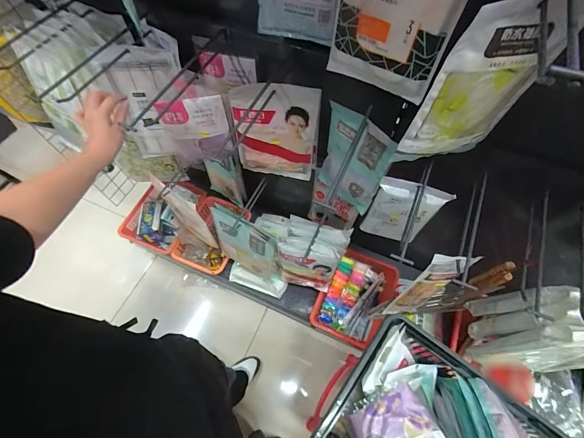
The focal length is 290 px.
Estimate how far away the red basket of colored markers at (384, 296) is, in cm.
113.6
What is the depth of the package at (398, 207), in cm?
70.8
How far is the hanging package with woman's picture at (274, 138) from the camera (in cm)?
68.8
